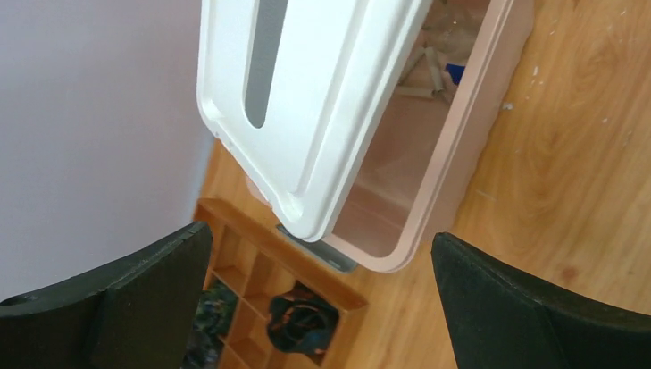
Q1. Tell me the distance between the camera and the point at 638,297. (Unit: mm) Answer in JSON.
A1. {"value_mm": 325}

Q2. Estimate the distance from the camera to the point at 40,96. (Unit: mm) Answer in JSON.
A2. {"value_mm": 520}

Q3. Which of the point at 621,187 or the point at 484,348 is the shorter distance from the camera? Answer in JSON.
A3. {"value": "point at 484,348"}

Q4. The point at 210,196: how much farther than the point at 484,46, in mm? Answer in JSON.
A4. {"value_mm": 441}

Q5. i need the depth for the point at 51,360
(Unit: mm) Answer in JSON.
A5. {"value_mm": 63}

